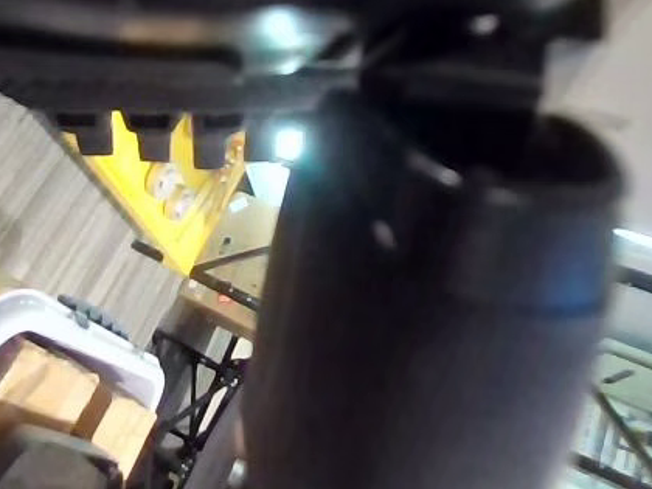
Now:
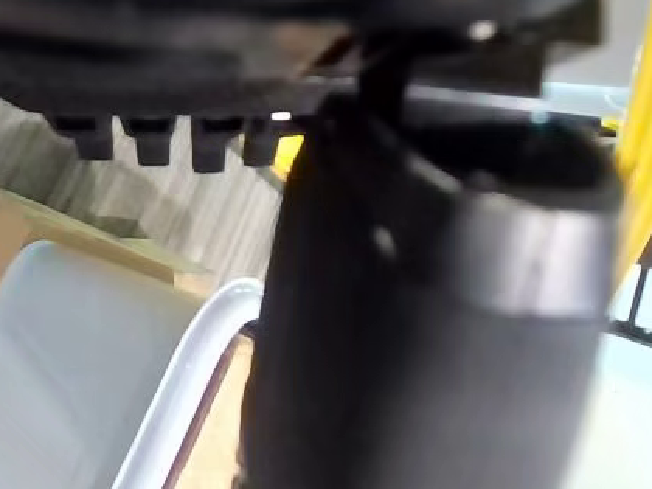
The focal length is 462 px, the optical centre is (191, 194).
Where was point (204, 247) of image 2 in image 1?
[30, 263]
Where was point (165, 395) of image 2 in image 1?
out of view
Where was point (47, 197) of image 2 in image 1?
out of view
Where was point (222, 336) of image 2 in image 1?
out of view
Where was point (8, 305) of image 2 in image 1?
out of view
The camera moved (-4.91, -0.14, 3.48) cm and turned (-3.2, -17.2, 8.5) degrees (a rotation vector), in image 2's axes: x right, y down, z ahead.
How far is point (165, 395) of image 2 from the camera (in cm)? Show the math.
In image 1: out of view, so can't triangulate
Depth by eye ≈ 33.8 cm
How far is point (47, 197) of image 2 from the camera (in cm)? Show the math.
In image 1: out of view, so can't triangulate
Depth by eye ≈ 82.3 cm
